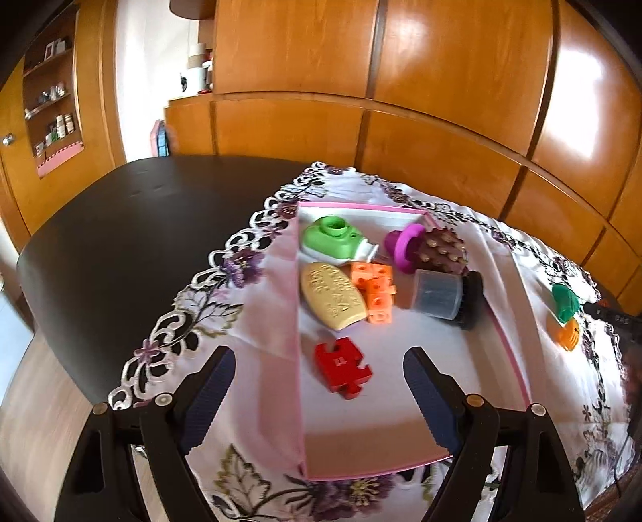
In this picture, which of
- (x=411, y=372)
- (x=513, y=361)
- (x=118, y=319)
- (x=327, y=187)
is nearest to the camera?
(x=411, y=372)

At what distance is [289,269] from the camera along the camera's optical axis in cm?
25.6

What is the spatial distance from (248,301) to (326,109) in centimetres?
43.9

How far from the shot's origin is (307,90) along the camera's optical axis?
0.405 meters

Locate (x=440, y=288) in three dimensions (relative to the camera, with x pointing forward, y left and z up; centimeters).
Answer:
(19.6, -10.5, -0.6)

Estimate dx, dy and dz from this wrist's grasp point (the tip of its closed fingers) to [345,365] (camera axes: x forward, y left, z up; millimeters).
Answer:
(38, -19, -26)

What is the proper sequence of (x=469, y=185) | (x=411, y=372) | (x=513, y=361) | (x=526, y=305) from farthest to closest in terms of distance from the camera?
(x=469, y=185) → (x=526, y=305) → (x=513, y=361) → (x=411, y=372)

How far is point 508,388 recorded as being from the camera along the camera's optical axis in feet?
0.503

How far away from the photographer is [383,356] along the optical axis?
190 mm

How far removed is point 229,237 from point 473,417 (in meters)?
0.300

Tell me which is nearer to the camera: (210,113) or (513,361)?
(513,361)

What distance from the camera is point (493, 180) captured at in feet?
1.362

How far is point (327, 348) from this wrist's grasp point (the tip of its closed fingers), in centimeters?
6.4

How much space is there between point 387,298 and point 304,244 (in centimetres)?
10.3

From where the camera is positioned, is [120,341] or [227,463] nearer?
[227,463]

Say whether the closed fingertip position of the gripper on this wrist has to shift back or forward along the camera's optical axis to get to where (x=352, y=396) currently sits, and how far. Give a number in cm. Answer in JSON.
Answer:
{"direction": "forward", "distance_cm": 2.9}

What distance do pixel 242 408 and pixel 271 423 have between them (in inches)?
0.92

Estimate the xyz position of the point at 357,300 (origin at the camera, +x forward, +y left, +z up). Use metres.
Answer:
(0.201, -0.032, -0.016)

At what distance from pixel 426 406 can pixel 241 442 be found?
12.4cm

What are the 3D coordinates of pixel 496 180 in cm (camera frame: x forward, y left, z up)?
(41.2, -39.6, 22.3)

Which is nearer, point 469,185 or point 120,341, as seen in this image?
point 120,341

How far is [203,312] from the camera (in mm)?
210

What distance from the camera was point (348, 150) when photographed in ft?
1.588

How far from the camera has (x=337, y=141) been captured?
47.5cm

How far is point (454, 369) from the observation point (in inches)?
7.21

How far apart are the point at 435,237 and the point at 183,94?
0.800 meters

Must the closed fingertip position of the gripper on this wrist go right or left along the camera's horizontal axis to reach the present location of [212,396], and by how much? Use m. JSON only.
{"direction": "left", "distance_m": 0.041}
